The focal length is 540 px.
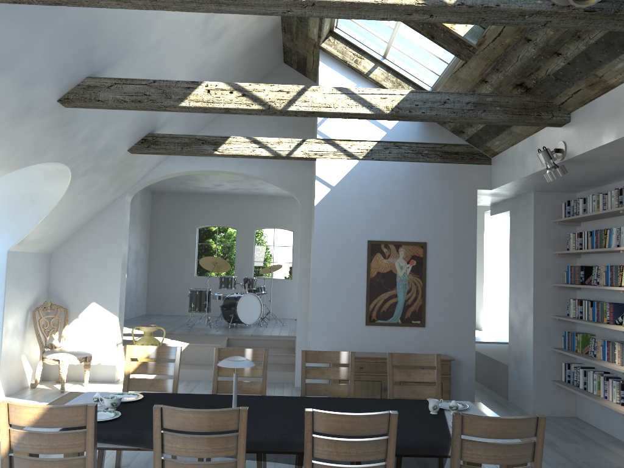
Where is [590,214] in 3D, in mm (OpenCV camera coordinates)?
(3038, -210, 5902)

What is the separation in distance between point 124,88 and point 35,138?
1.01 m

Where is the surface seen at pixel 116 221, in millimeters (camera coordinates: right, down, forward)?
(-2854, -183, 7896)

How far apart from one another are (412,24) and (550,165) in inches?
72.1

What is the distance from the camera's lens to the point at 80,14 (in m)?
4.02

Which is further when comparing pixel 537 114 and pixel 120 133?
pixel 120 133

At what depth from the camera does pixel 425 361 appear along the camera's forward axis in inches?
185

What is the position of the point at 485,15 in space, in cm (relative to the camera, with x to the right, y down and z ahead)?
(94, -118, 292)

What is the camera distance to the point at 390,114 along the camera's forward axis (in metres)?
4.81

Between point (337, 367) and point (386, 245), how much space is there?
2.38 meters

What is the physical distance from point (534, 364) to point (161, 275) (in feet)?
29.4

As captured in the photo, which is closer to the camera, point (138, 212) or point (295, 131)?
point (295, 131)

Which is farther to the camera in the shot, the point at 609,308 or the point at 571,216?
the point at 571,216

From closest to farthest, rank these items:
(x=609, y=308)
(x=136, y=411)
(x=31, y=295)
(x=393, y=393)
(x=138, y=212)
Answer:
(x=136, y=411) < (x=393, y=393) < (x=609, y=308) < (x=31, y=295) < (x=138, y=212)

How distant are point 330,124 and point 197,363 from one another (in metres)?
4.32

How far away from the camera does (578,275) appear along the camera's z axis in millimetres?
6329

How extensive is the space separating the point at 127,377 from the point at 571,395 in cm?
526

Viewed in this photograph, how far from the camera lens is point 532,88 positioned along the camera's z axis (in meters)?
4.84

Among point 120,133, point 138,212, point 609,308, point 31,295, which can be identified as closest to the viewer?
point 609,308

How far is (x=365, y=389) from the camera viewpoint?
20.5 feet

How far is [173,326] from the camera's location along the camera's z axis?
10.5 m

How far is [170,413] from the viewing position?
265cm

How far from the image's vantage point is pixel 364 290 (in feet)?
21.9
